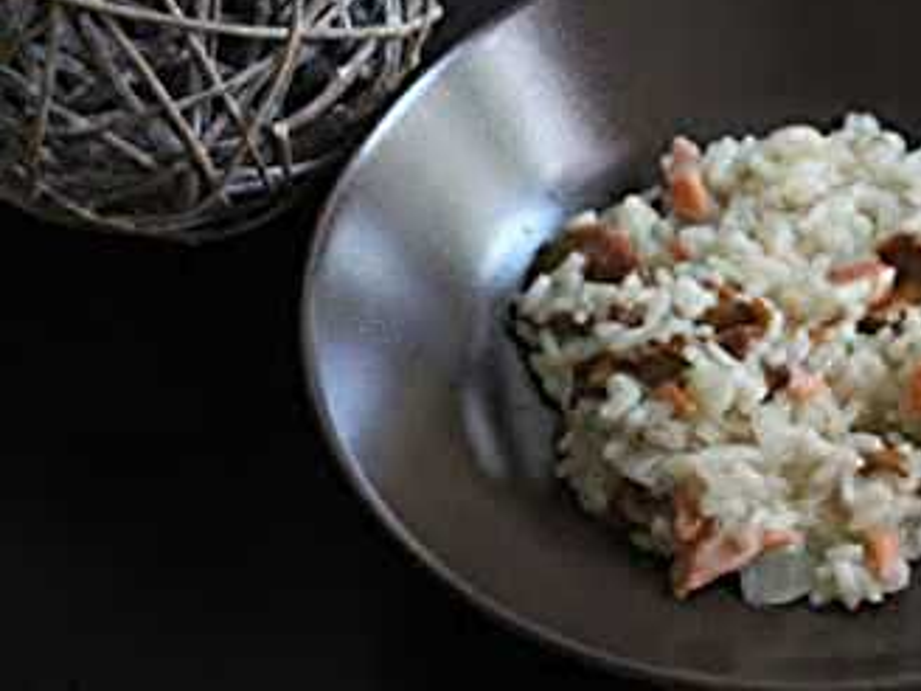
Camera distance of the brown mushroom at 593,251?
0.670 metres
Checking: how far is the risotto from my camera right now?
0.632 metres
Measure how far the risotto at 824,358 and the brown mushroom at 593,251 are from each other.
0.067 metres
